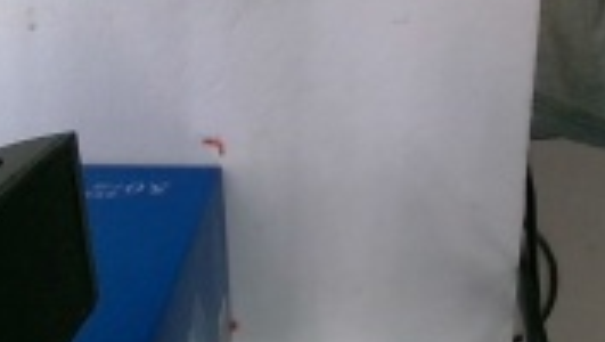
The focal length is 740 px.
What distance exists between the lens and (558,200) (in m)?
0.954

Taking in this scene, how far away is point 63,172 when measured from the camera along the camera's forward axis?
95 millimetres

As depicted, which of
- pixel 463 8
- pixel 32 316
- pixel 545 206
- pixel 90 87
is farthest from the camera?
pixel 545 206

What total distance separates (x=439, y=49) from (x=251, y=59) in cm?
8.3

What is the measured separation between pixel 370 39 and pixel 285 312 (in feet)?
0.469

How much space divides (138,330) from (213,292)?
3.85 inches

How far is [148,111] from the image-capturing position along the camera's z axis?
0.340 m

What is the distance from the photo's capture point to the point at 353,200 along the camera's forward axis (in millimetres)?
351

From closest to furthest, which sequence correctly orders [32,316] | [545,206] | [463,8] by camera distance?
[32,316], [463,8], [545,206]

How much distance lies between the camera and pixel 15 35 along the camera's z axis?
0.330m

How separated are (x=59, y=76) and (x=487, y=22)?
189mm

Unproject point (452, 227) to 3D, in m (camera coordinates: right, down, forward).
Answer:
(0.073, 0.027, 0.354)

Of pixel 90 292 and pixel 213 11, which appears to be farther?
pixel 213 11

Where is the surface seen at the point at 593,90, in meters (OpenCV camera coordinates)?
(0.159, -0.044, 0.390)

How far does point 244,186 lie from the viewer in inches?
13.83

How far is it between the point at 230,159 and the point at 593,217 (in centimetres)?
74.9

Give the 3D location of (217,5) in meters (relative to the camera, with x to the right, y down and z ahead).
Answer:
(-0.036, -0.071, 0.321)

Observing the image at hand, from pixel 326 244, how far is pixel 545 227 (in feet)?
2.247

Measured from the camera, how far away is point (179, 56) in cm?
33.0

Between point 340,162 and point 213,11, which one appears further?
point 340,162

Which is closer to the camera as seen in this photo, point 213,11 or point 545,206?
point 213,11

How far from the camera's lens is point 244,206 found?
35.5 centimetres

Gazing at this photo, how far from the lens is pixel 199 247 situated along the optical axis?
29.5 centimetres
